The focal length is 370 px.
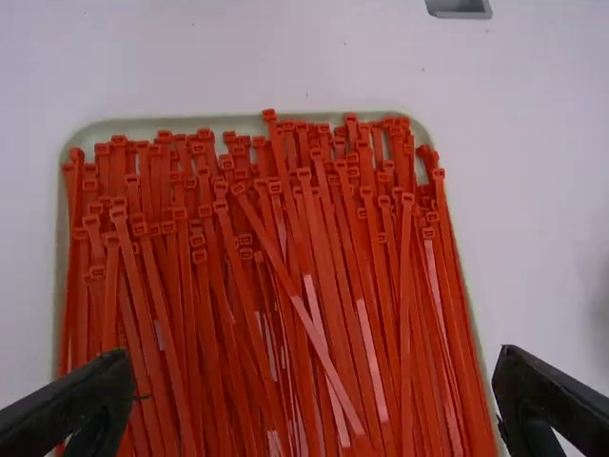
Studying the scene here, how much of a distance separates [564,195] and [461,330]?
0.158 metres

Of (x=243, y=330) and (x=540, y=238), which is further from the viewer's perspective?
(x=540, y=238)

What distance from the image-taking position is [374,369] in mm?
231

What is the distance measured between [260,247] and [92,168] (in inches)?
4.78

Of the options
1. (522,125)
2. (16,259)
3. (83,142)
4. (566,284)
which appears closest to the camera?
(16,259)

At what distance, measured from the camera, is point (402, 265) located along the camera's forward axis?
25.3 centimetres

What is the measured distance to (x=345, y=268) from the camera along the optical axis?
24.6 cm

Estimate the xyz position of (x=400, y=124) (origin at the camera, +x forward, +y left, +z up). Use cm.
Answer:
(28.3, -6.7, 8.2)

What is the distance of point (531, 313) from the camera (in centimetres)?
27.6

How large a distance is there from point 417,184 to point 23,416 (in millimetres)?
265

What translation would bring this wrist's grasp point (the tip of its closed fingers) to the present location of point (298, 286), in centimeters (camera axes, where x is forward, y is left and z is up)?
(13.9, 1.0, 0.1)

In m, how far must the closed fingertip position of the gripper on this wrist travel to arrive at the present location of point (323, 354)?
0.136

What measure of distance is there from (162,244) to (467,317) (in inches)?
8.17

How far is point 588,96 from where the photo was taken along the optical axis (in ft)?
1.134

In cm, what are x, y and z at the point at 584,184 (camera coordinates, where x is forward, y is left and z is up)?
(31.7, -23.4, 4.1)

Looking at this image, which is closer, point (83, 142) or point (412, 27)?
point (83, 142)

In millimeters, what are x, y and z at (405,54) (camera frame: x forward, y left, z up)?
(323, -81, 155)

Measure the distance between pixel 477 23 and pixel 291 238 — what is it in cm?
28.4

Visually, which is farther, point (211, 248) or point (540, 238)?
point (540, 238)

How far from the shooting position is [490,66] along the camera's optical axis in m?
0.336

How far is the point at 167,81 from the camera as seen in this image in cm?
27.6

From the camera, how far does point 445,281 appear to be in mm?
256

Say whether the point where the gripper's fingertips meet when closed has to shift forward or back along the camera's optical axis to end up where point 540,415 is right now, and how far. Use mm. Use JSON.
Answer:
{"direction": "back", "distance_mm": 17}

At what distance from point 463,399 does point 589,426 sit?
20.0 centimetres

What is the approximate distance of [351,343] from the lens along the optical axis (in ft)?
0.761

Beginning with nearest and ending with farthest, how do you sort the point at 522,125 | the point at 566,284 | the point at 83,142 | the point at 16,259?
the point at 16,259 < the point at 83,142 < the point at 566,284 < the point at 522,125

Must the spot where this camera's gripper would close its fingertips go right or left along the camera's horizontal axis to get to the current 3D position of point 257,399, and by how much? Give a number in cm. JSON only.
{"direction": "left", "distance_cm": 3.3}
